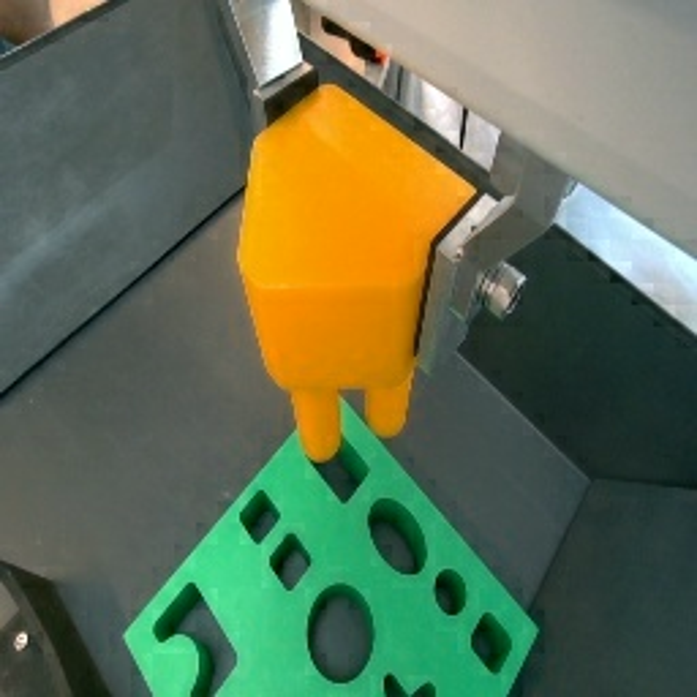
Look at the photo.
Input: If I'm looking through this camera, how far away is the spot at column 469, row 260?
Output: approx. 10.7 centimetres
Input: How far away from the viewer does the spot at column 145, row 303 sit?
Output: approx. 50.3 centimetres
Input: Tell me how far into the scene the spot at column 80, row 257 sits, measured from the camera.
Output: approx. 48.0 centimetres
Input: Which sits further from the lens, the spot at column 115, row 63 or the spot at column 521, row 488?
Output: the spot at column 115, row 63
